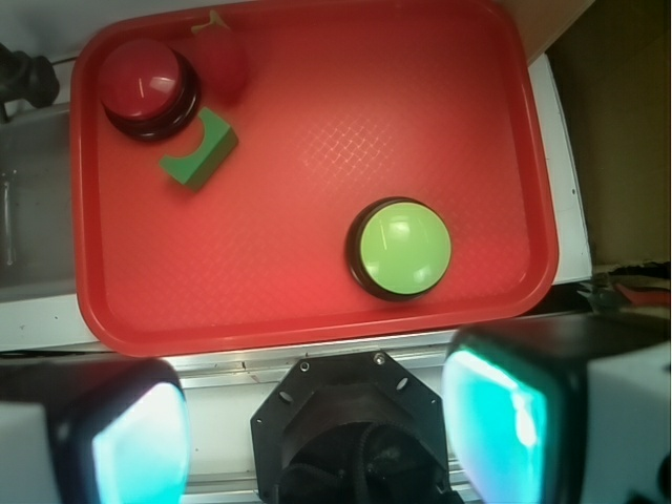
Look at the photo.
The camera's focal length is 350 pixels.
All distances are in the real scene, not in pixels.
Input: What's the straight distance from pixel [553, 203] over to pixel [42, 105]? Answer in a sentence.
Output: The direct distance between pixel [553, 203] and pixel [42, 105] works out to 50.4 centimetres.
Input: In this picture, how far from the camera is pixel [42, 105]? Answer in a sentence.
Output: Measured from the camera, pixel [42, 105] is 31.4 centimetres away.
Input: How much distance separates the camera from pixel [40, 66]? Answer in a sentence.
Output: In this image, the depth of pixel [40, 66] is roughly 29.5 centimetres.
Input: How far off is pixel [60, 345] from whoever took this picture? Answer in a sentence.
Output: In this image, the depth of pixel [60, 345] is roughly 30.2 centimetres.
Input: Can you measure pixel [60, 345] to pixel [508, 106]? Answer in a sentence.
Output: The segment joining pixel [60, 345] and pixel [508, 106] has a length of 46.6 centimetres.
